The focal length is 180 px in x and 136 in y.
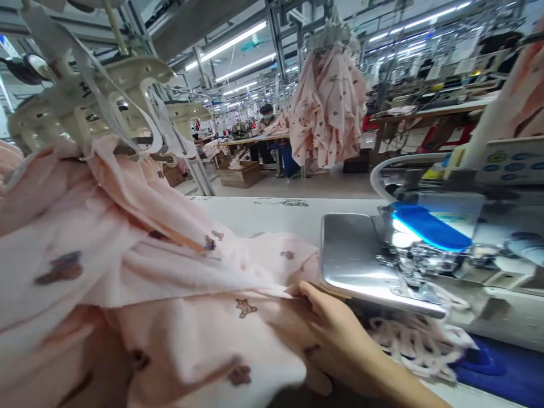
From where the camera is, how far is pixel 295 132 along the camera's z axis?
1.753 m

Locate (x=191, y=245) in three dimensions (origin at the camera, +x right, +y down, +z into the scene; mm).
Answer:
(-118, 85, 248)

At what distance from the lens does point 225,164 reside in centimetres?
281.7

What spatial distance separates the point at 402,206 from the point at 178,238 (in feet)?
0.911

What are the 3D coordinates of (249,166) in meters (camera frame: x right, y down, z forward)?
(-0.302, -0.674, 2.466)

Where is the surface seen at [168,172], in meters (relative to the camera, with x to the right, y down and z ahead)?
(-1.424, -0.612, 2.216)

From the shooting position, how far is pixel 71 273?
106 mm

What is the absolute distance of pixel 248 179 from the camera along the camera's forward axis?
2.426 m

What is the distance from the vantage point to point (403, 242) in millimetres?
285

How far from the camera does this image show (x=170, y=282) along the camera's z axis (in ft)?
0.658

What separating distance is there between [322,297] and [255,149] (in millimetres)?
2830

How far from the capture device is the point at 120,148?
191 mm

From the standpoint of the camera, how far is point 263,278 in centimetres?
36.9

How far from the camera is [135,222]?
213 mm
